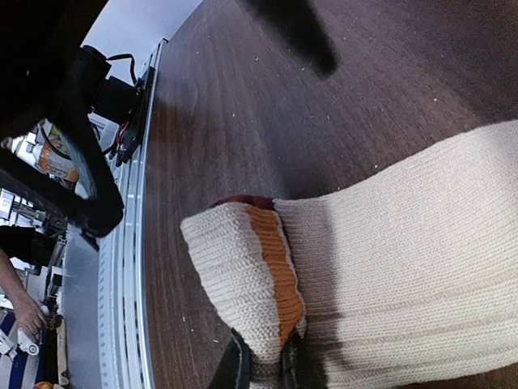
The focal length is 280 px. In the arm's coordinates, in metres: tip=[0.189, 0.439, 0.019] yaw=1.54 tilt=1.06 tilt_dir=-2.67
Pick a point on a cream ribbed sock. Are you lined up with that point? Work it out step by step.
Cream ribbed sock: at (405, 255)
Where the gripper would land if lowered vertically: (286, 337)
Error right in the image: about 0.051 m
Error up in the image: about 0.025 m
Image right, in the arm's axes = (cos(yaw), sin(yaw)) = (cos(1.54), sin(1.54)) = (0.031, 1.000)
Image up, in the arm's axes = (-sin(yaw), cos(yaw)) = (-1.000, 0.031)
Move = error right * image right + error up * image up = 0.051 * (0.031, 1.000) + 0.025 * (-1.000, 0.031) = (-0.023, 0.052) m
Target = tip + move = (0.189, 0.439) + (-0.023, 0.052) = (0.166, 0.491) m
Distance to move = sqrt((-0.023)^2 + 0.052^2) = 0.057 m
Lined up (within 0.02 m)? 0.057 >= 0.02, so no
